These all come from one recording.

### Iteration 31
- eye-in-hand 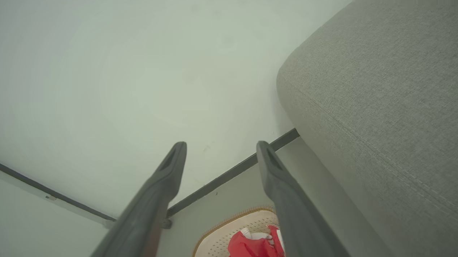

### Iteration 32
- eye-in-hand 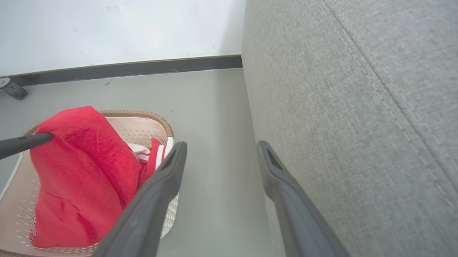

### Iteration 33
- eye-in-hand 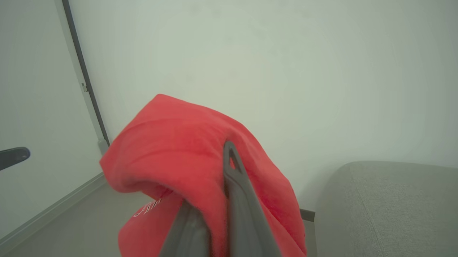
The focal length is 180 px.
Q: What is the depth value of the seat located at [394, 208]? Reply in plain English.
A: In camera coordinates, the seat located at [394, 208] has a depth of 278 millimeters.
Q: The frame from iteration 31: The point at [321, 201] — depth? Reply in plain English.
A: The depth of the point at [321, 201] is 490 millimeters.
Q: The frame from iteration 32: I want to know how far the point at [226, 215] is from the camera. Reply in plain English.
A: Looking through the camera, the point at [226, 215] is about 358 millimeters away.
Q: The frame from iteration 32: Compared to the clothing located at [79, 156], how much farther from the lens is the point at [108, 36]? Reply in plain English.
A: Depth-wise, the point at [108, 36] exceeds the clothing located at [79, 156] by 264 millimeters.
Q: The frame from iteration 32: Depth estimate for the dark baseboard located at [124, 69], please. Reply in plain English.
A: The range from the camera to the dark baseboard located at [124, 69] is 574 millimeters.
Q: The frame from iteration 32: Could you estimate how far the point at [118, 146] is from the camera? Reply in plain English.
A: The camera's distance to the point at [118, 146] comes out to 263 millimeters.
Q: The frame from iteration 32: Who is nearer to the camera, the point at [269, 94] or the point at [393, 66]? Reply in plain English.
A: Depth-wise, of the point at [269, 94] and the point at [393, 66], the nearer is the point at [393, 66].
